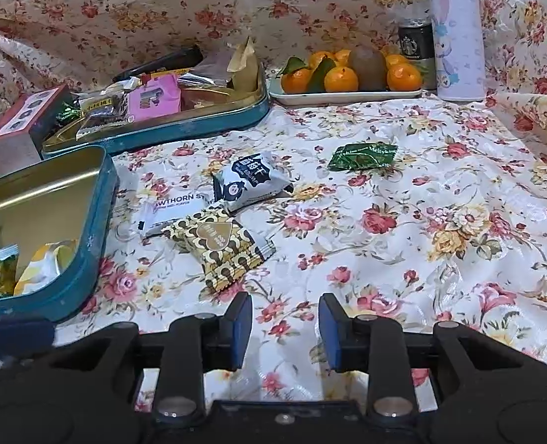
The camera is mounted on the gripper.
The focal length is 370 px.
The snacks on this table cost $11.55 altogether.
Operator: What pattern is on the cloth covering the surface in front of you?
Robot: It has a floral pattern on a white background.
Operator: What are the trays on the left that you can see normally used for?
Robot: They are normally used for holding or carrying items such as snacks.
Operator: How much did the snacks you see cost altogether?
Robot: $11.55
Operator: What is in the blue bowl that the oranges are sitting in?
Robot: The oranges are on a white plate, not in a blue bowl.
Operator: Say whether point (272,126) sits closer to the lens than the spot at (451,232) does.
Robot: No.
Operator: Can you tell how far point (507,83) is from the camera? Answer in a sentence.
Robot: Measured from the camera, point (507,83) is 0.369 m away.
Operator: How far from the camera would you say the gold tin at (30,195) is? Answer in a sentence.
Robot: Along the camera's viewing axis, the gold tin at (30,195) is 0.372 m out.
